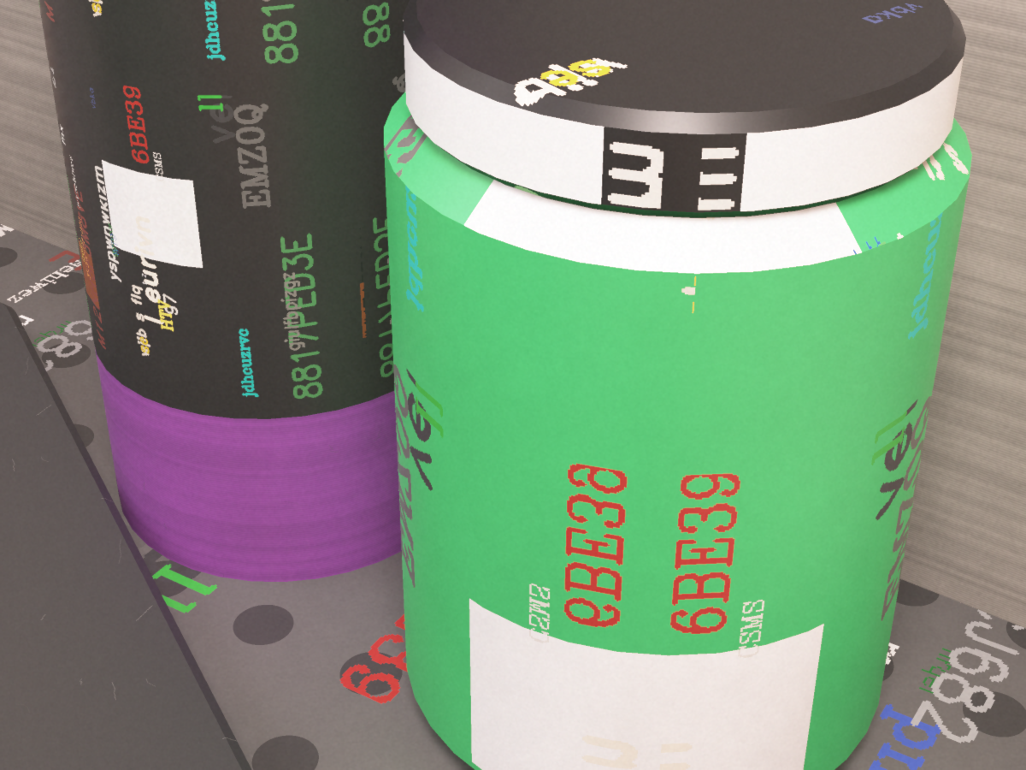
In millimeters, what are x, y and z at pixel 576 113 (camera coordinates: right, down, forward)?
(8, -35, 209)

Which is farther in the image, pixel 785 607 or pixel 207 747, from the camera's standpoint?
pixel 207 747

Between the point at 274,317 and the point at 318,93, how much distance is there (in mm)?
44

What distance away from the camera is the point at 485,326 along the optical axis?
0.753ft

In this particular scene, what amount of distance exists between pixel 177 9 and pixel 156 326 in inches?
2.50

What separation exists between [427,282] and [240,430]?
87 millimetres

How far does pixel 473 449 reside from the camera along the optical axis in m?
0.24

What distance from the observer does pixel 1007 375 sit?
0.974ft

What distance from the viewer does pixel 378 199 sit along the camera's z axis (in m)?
0.29

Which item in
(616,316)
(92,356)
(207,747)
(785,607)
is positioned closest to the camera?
(616,316)

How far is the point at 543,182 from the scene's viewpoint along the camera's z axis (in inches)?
8.50

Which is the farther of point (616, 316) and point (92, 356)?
point (92, 356)

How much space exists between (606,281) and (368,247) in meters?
0.09

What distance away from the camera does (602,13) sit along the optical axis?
236 millimetres

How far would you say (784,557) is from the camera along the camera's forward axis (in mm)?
243

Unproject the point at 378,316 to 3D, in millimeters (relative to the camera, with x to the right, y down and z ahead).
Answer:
(-25, -13, 306)

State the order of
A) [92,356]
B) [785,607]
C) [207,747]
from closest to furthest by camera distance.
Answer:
[785,607], [207,747], [92,356]

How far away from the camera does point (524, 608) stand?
0.25 m

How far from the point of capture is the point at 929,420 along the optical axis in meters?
0.31

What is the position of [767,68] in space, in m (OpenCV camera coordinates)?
(0.034, -0.042, 0.219)

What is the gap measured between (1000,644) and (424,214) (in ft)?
0.51

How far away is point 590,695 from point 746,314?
7.3cm

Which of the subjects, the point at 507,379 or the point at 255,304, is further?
the point at 255,304
